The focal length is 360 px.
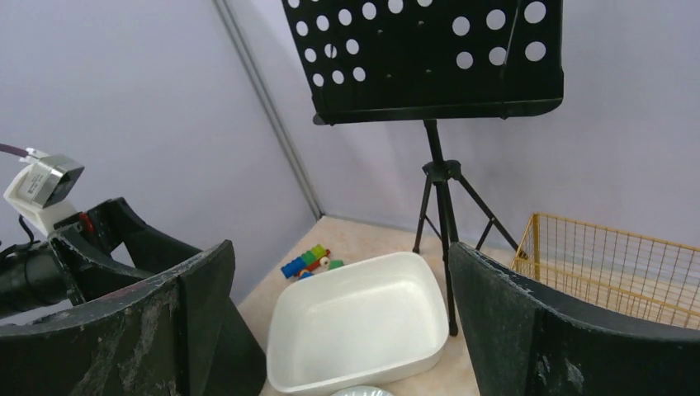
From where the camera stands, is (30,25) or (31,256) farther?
(30,25)

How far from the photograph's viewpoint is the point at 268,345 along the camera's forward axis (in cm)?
73.4

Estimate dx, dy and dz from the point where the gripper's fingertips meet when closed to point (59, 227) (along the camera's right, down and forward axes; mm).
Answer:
(-262, 4, 173)

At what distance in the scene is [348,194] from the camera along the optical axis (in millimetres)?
1089

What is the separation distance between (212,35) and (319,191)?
1.754 feet

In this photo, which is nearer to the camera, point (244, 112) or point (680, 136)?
point (680, 136)

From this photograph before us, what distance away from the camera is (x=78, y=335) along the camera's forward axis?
0.206 ft

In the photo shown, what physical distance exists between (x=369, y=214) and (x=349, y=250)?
138mm

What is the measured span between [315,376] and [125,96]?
2.317 ft

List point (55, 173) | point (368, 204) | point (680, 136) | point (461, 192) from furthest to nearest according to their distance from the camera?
point (368, 204) → point (461, 192) → point (680, 136) → point (55, 173)

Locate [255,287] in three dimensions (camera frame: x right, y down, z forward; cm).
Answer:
(-27.9, 25.7, 105.0)

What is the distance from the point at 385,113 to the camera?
575mm

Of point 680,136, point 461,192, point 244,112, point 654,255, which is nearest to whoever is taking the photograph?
point 680,136

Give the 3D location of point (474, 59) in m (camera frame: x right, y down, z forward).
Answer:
(0.162, -0.184, 0.464)

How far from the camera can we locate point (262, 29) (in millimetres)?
888

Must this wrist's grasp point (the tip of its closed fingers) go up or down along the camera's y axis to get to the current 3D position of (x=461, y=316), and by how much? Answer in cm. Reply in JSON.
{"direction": "down", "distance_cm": 2.3}

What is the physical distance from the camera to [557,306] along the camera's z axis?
0.083 meters

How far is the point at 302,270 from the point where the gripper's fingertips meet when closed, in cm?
84.0

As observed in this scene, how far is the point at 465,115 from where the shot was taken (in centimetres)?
50.0

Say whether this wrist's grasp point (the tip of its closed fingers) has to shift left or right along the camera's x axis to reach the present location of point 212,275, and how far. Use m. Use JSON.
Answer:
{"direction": "left", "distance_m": 0.044}

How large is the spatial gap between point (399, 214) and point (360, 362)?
1.414ft

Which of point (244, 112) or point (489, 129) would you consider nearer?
point (489, 129)

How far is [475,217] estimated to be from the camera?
0.876 m

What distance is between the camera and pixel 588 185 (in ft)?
2.199

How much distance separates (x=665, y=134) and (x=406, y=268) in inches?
20.68

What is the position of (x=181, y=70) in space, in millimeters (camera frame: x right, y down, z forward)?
(-397, -305, 831)

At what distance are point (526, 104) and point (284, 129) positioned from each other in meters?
0.747
